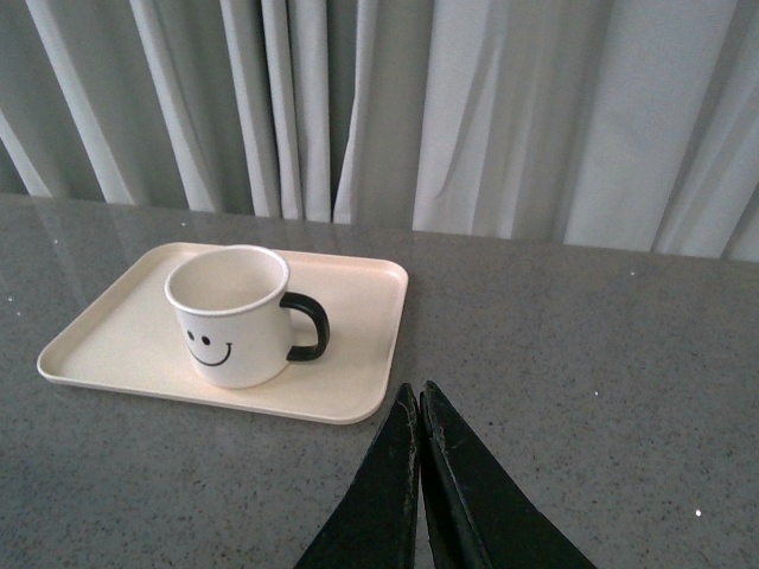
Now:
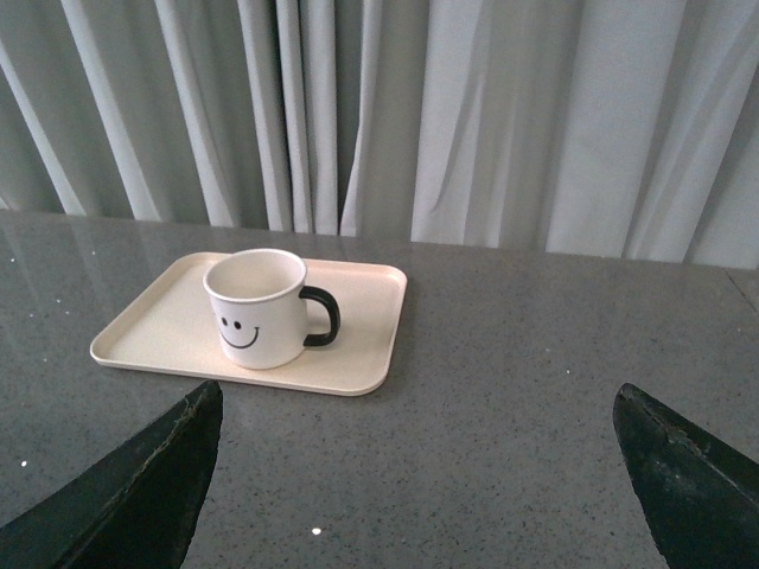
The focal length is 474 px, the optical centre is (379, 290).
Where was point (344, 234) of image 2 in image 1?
[338, 221]
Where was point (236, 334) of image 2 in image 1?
[205, 351]
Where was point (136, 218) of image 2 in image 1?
[107, 201]
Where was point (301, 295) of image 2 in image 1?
[283, 304]
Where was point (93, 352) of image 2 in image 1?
[40, 367]
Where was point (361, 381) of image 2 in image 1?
[353, 405]
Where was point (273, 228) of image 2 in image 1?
[259, 213]
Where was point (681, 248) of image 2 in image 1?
[720, 242]
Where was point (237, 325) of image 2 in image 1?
[206, 340]
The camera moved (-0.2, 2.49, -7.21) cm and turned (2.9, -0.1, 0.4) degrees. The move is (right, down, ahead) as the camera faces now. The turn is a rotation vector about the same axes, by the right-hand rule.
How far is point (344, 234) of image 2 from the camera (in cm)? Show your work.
Same point in image 1: (338, 221)
Lens distortion: small
Corrected for the turn = (338, 221) rotated by (-2.9, 0.1, -0.4) degrees = (339, 246)
Shift in y = 246 - 234 = 12 px
Pixels from centre = 246 - 290 = -44 px
Depth = (focal length * move down - pixels from centre * move ahead) / shift = (474 * 2.49 - (-44) * (-7.21)) / 12 = (1180.26 - 317.24) / 12 = 863.02 / 12 = 71.9 cm
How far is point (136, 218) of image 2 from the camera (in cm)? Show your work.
Same point in image 1: (107, 201)
Lens distortion: small
Corrected for the turn = (107, 201) rotated by (-2.9, 0.1, -0.4) degrees = (110, 228)
Shift in x = 110 - 136 = -26 px
Pixels from centre = 110 - 379 = -269 px
Depth = (focal length * move right - pixels from centre * move ahead) / shift = (474 * (-0.2) - (-269) * (-7.21)) / (-26) = (-94.8 - 1939.49) / (-26) = -2034.29 / (-26) = 78.2 cm
